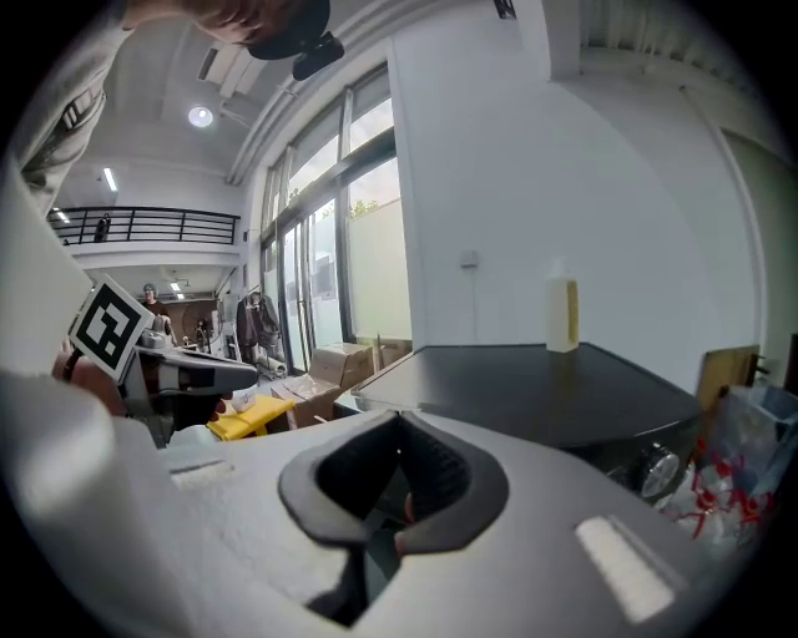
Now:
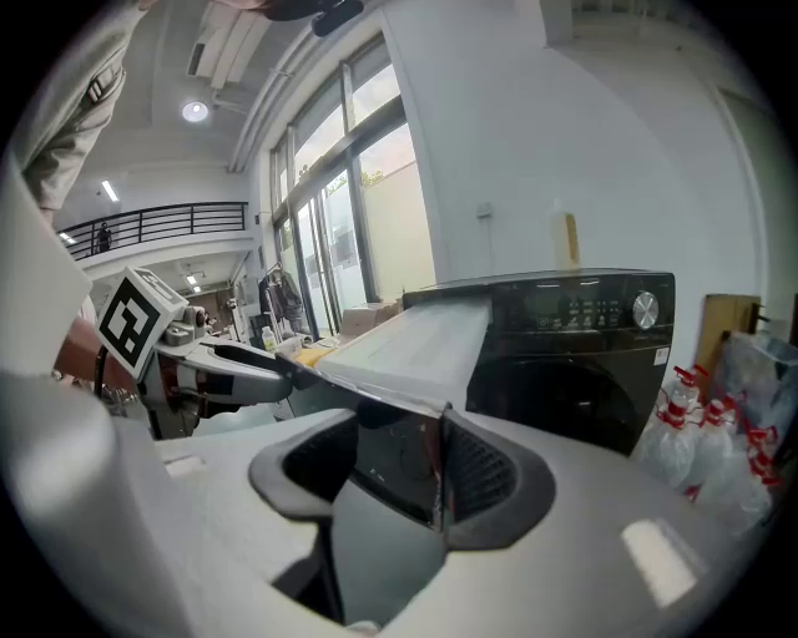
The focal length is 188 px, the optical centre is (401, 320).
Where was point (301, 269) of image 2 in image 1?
[281, 294]
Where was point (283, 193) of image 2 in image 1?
[274, 213]
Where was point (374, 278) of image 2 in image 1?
[352, 316]
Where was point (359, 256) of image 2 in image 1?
[338, 290]
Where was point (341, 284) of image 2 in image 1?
[318, 317]
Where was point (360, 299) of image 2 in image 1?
[336, 336]
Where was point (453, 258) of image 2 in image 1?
[431, 308]
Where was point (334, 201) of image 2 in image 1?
[320, 229]
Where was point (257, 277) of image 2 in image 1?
[239, 295]
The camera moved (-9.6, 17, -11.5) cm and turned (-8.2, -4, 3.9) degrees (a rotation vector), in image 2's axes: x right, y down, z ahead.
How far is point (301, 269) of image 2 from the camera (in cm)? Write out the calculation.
In image 1: (281, 294)
Lens distortion: too large to triangulate
Estimated depth ≈ 291.0 cm
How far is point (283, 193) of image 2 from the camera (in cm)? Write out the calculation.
In image 1: (274, 213)
Lens distortion: too large to triangulate
Estimated depth ≈ 290.7 cm
